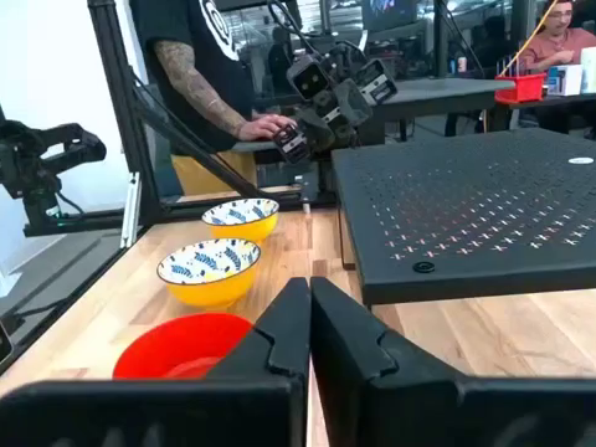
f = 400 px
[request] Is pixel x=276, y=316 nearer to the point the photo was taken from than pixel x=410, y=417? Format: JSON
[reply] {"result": false}
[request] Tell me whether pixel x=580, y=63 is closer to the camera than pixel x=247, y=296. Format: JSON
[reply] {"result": false}
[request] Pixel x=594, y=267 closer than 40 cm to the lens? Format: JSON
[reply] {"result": true}
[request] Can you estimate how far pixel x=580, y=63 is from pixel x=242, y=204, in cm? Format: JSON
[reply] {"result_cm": 272.7}
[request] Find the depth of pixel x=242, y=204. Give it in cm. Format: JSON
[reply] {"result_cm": 63.7}
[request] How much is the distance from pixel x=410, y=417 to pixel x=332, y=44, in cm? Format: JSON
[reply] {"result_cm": 64.5}
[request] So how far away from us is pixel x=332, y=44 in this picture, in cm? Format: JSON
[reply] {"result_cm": 61.8}
